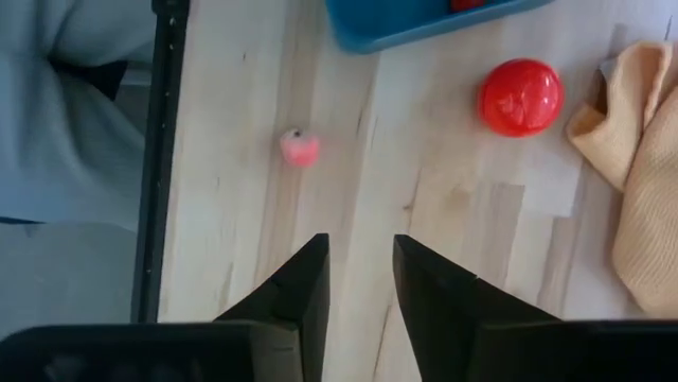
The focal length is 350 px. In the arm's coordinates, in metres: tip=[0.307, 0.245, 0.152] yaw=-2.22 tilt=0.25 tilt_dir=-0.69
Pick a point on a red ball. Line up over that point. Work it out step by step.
Red ball: pixel (521, 97)
Where the gripper would land: (348, 192)
Offset right in the picture ≈ 0.115 m
Offset up in the picture ≈ 0.067 m
Picture right, in the arm's axes = (cos(yaw), sin(yaw)) = (cos(-2.22), sin(-2.22)) = (-0.605, -0.797)
Picture up, in the arm's axes = (-sin(yaw), cos(yaw)) = (0.797, -0.605)
Move = offset right × picture right + offset up × picture up = 0.115 × (-0.605, -0.797) + 0.067 × (0.797, -0.605) = (-0.016, -0.132) m
Target = tip + move = (0.307, 0.245) + (-0.016, -0.132) = (0.291, 0.113) m
Length of the move = √((-0.016)² + (-0.132)²) = 0.133 m
Lined up before moving (within 0.02 m)? 0.133 ≥ 0.02, so no
